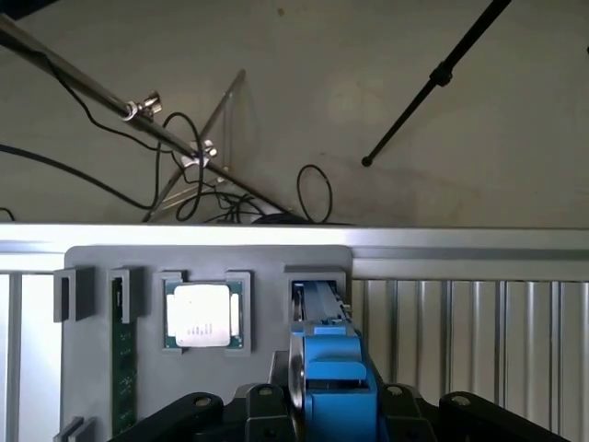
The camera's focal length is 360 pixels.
1. length the grey plastic holder block located at [72, 283] please
A: 3 centimeters
B: 2 centimeters
A
